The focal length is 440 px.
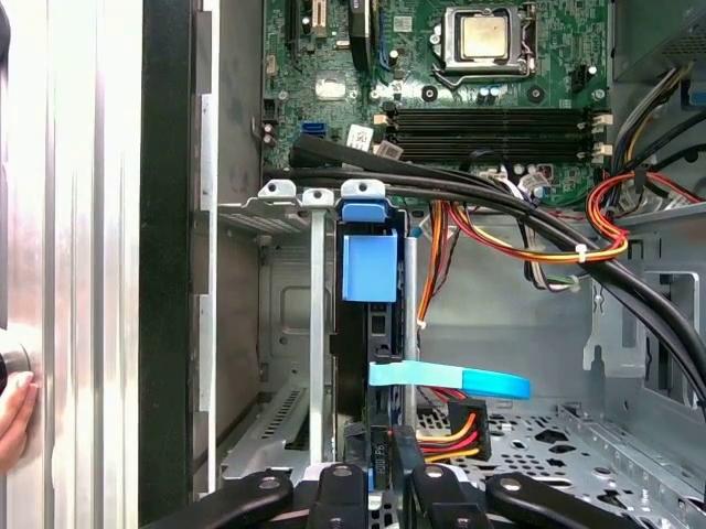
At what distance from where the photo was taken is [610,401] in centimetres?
30.3

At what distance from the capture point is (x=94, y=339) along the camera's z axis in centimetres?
34.0

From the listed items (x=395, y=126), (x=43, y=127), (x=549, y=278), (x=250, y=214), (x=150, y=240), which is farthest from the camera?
(x=43, y=127)

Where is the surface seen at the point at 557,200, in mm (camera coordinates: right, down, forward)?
(146, -50, 309)

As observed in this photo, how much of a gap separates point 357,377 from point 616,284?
0.15 m

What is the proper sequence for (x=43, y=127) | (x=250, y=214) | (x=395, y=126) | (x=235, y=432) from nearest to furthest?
(x=250, y=214) < (x=235, y=432) < (x=395, y=126) < (x=43, y=127)

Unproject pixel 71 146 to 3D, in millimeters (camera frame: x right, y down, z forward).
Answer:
(-223, -98, 341)

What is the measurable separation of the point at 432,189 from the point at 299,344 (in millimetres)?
157

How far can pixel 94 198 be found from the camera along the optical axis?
34.0 cm

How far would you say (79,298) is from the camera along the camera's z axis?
0.34 m

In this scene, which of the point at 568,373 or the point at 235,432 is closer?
the point at 235,432

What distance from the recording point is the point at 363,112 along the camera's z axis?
0.32m

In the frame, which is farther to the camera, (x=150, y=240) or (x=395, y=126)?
(x=395, y=126)

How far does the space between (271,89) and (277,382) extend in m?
0.22

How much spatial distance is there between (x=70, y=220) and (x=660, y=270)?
41.3 cm

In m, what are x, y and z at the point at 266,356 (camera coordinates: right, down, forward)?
(-0.065, 0.065, 0.329)

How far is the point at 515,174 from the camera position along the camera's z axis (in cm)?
30.0

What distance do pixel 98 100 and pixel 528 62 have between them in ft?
1.08

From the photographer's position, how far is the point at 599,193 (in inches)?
11.05

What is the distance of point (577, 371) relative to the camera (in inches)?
12.74

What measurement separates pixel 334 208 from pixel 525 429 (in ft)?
0.70

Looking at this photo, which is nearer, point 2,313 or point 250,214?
point 250,214

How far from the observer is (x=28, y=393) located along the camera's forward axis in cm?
33.3
